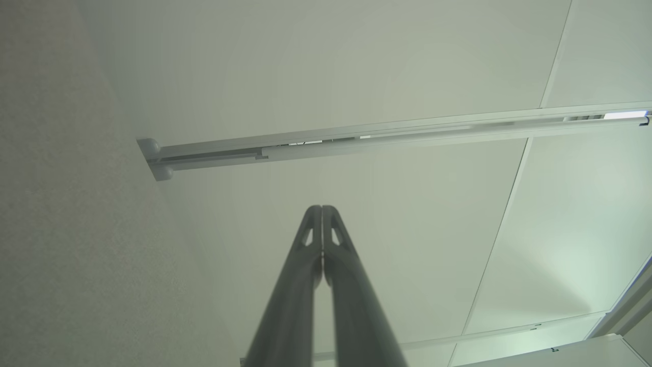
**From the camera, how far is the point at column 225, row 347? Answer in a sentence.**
That's 57.8 centimetres.

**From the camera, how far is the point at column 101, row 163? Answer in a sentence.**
That's 28.1 centimetres.

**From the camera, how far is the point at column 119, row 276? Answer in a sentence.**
That's 28.1 centimetres.

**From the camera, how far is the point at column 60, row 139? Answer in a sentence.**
That's 23.1 centimetres.

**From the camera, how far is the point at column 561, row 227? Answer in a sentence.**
That's 90.3 centimetres.

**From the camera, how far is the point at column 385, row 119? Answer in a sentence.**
That's 64.4 centimetres.

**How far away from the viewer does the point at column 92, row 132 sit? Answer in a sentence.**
The camera is 27.5 centimetres from the point at column 92, row 132.

